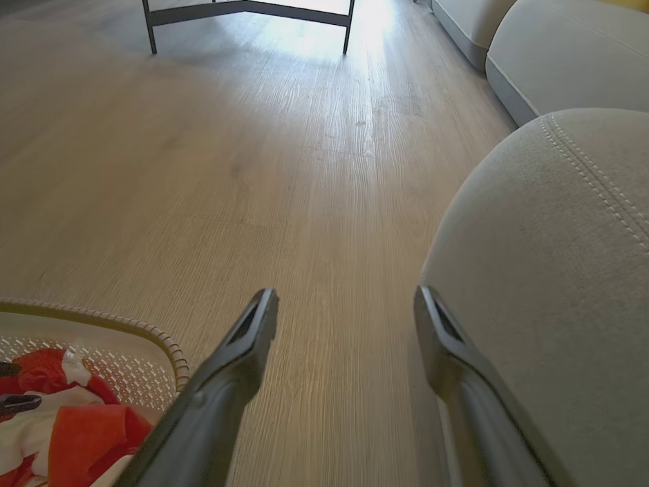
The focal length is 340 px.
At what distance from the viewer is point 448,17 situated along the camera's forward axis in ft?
5.73

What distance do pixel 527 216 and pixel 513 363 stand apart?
100 millimetres

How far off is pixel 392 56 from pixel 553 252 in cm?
147.2

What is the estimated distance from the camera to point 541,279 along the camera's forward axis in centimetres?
20.8

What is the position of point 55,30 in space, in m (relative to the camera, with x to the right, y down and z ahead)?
(-0.938, -0.745, 1.199)

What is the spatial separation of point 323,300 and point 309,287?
31 millimetres

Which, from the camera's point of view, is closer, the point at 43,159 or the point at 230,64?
the point at 43,159

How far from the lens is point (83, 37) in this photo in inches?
46.05

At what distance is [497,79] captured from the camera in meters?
1.17

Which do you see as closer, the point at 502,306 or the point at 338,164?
the point at 502,306

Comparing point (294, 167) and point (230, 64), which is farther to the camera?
point (230, 64)

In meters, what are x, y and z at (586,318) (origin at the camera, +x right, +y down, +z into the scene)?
(0.138, 0.040, 0.174)

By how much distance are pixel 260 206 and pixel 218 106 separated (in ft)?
1.40

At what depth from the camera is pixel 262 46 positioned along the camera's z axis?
131.2 cm

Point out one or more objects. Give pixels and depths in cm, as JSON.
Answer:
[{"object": "seat", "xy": [627, 283], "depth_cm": 16.0}]

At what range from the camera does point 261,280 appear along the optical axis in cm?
53.0

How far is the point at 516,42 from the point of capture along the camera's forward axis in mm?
1064

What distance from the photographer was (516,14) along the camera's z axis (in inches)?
43.13
